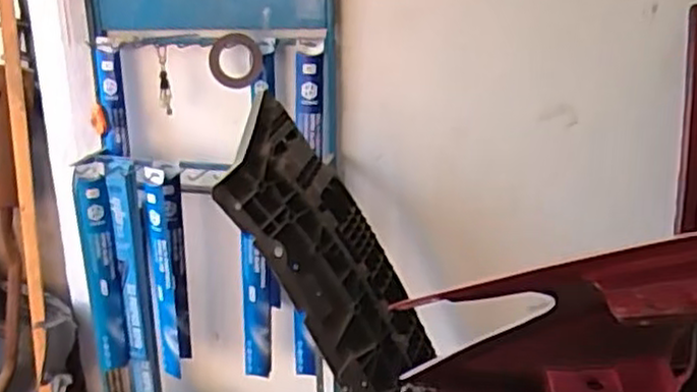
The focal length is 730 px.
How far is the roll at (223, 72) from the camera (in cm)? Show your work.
Edge pixels: (235, 32), (235, 90)
Real span ≈ 13.4 cm
Apparent span = 90 - 32 = 58 px
Distance = focal length × real span / apparent span = 730 × 13.4 / 58 = 168.7 cm
